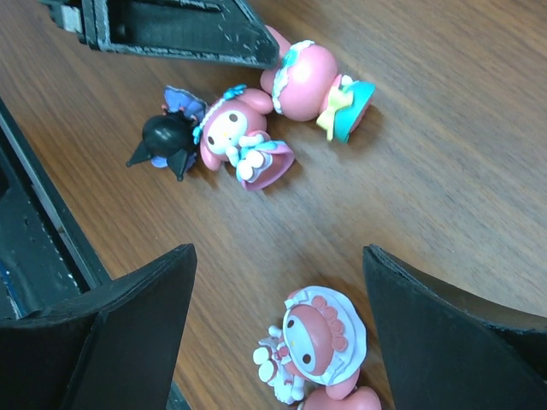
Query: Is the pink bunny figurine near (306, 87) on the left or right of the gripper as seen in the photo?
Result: right
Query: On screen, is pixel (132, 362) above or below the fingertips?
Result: below
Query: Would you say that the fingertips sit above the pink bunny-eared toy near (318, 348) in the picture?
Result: yes
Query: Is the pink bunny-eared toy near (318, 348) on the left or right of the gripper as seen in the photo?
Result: right
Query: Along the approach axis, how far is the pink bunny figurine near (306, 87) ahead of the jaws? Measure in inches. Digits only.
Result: 3.4
